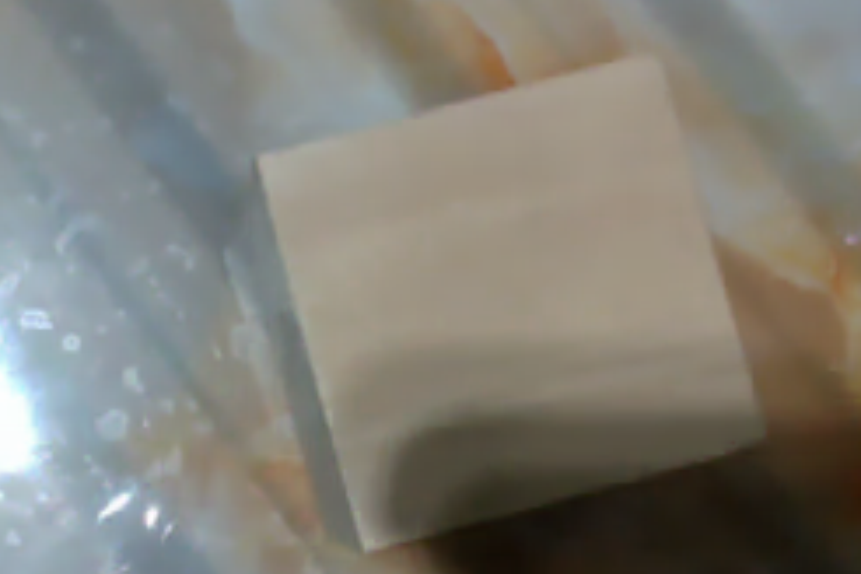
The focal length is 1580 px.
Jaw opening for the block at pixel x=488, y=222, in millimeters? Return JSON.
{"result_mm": 60}
